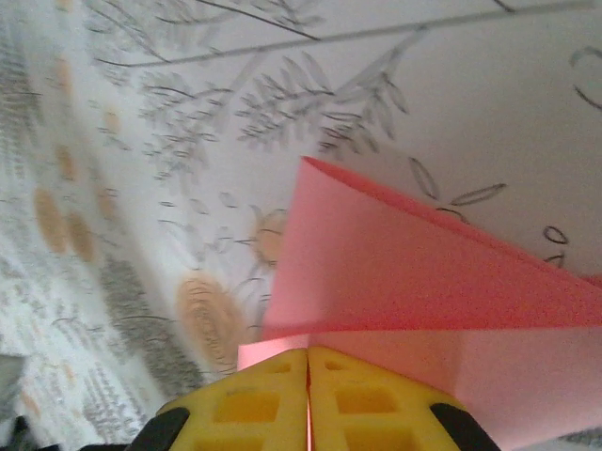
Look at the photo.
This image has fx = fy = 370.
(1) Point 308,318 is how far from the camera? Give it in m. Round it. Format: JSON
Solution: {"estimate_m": 0.09}
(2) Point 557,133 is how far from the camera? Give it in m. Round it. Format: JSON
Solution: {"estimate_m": 0.06}
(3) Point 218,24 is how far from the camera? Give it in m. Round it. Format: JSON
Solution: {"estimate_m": 0.10}
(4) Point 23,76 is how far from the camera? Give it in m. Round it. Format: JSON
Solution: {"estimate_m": 0.18}
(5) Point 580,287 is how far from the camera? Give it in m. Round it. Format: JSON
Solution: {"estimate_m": 0.06}
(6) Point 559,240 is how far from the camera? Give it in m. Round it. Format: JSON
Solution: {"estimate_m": 0.06}
